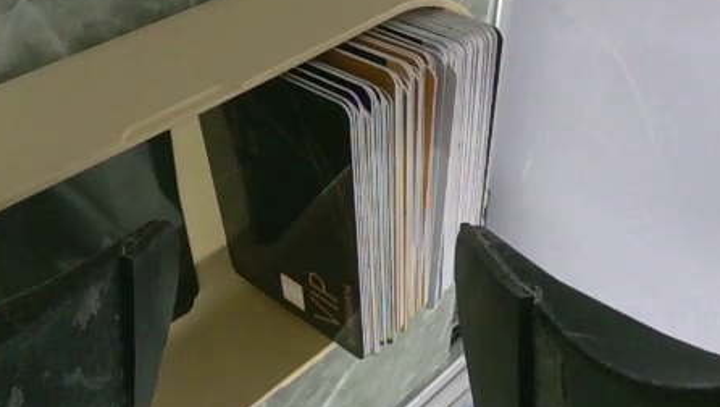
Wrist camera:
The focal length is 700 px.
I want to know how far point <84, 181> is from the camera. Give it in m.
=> 0.166 m
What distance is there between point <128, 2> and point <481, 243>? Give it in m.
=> 0.096 m
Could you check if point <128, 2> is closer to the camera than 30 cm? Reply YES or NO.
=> YES
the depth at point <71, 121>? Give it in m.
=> 0.124 m
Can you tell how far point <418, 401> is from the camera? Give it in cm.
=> 40.4 cm
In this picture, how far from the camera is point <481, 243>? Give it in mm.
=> 129 mm
